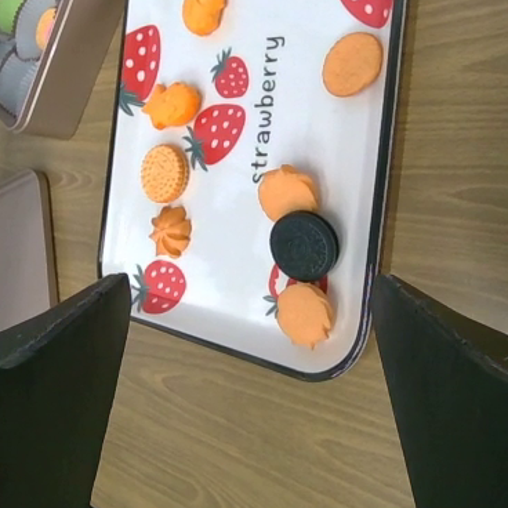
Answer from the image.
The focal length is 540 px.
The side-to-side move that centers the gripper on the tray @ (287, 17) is 27 mm to the right.
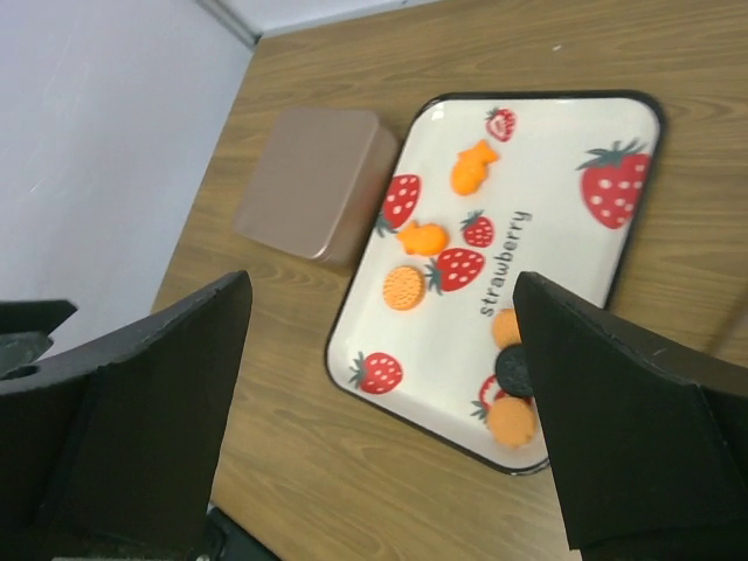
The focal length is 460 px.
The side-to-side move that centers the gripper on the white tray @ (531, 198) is 162 mm to the right.
